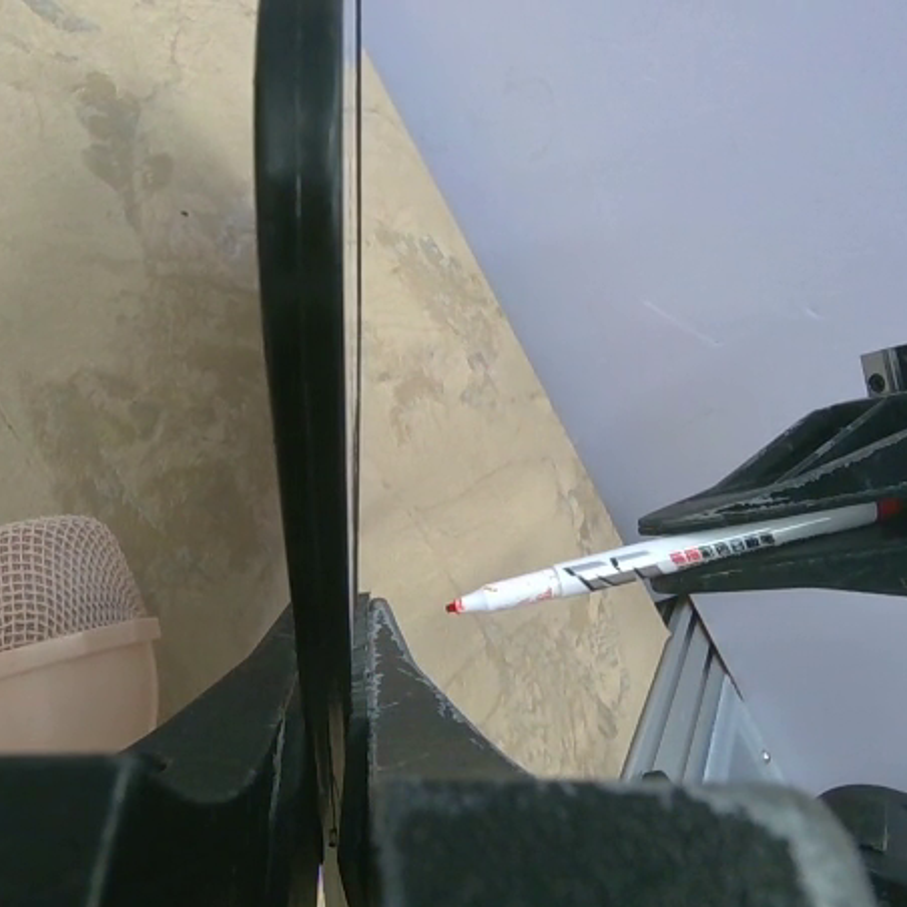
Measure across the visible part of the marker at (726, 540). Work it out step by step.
Physical size: about 12.4 cm
Opposite edges: (446, 609), (894, 499)
Size in the image = sqrt((894 - 446)^2 + (609 - 499)^2) = 461 px
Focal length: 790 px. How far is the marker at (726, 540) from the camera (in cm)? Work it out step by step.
Depth = focal length * physical size / size in the image = 790 * 12.4 / 461 = 21.2 cm
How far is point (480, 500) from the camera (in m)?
0.427
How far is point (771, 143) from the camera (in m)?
0.487
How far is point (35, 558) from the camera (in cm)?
17.3
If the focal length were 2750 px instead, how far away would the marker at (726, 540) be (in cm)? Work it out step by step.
Depth = focal length * physical size / size in the image = 2750 * 12.4 / 461 = 74.0 cm
